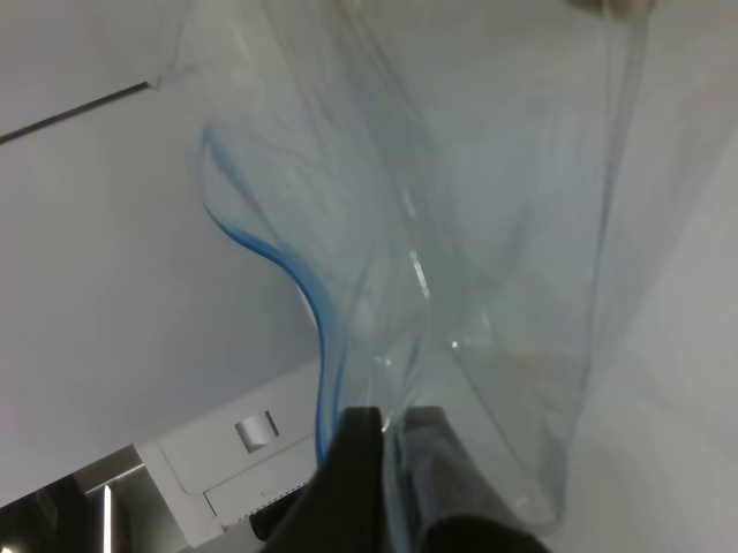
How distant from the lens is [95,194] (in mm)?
504

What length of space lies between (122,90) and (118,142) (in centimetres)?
3.7

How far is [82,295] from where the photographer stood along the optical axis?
1.772 ft

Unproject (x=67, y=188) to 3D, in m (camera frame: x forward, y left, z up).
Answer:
(0.498, 0.212, 0.066)

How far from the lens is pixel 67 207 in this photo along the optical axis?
1.654 ft

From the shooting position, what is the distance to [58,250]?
518mm

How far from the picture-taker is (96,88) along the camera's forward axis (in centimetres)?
47.2

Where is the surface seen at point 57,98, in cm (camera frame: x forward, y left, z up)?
(46.9, 20.7, 12.2)

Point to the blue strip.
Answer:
(314, 302)

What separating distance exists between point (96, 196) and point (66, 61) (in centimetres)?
9.5

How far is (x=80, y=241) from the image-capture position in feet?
1.70

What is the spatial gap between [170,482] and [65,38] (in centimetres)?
46.0

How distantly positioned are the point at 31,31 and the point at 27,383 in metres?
0.28

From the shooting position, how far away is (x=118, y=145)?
493mm

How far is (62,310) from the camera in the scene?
0.54 metres
